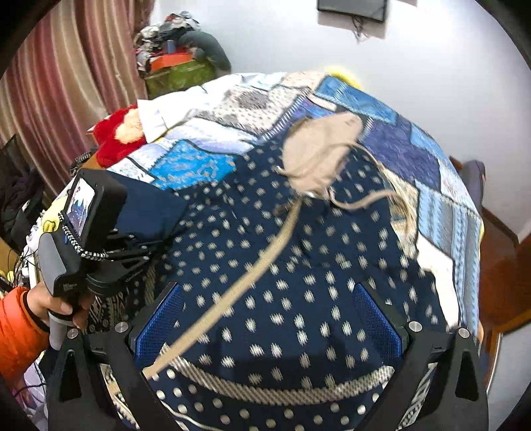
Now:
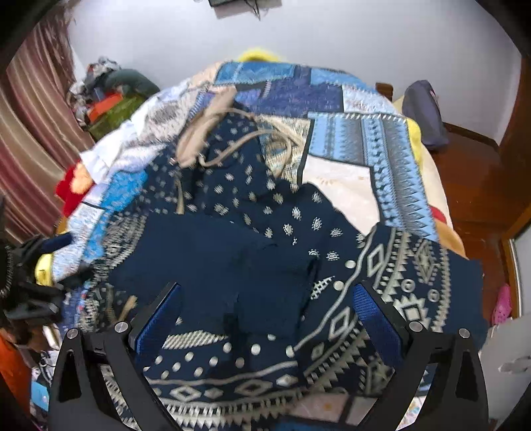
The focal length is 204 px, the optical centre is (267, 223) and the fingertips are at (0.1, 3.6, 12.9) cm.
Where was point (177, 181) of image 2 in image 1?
[292, 203]
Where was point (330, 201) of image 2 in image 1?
[437, 292]
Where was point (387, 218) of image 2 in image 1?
[461, 315]
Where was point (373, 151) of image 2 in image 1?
[457, 245]
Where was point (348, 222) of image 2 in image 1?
[443, 314]
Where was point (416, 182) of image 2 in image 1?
[475, 283]
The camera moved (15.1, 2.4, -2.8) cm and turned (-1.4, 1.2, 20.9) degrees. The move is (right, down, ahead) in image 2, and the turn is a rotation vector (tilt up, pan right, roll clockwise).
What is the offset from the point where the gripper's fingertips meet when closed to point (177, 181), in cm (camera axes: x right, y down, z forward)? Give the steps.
Match in image 1: (292, 203)
Lens distortion: too large to triangulate
Estimated depth ≈ 28.6 cm
Right of the camera ≈ -13.9 cm
Down from the camera ≈ -6.4 cm
From the fingertips = (right, down, depth) − fingertips = (-13.9, -6.4, 28.6) − (0.1, 3.6, 12.9) = (-14.0, -10.0, 15.7) cm
Would closing now pinch that exact spot? no
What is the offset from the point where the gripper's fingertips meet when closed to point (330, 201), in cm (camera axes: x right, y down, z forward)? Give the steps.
Match in image 1: (437, 292)
Lens distortion: too large to triangulate
Estimated depth ≈ 20.2 cm
Right of the camera ≈ 6.4 cm
Down from the camera ≈ -2.3 cm
From the fingertips = (right, down, depth) − fingertips = (6.4, -2.3, 20.2) − (0.1, 3.6, 12.9) = (6.3, -5.9, 7.3) cm
Would closing now pinch that exact spot? no
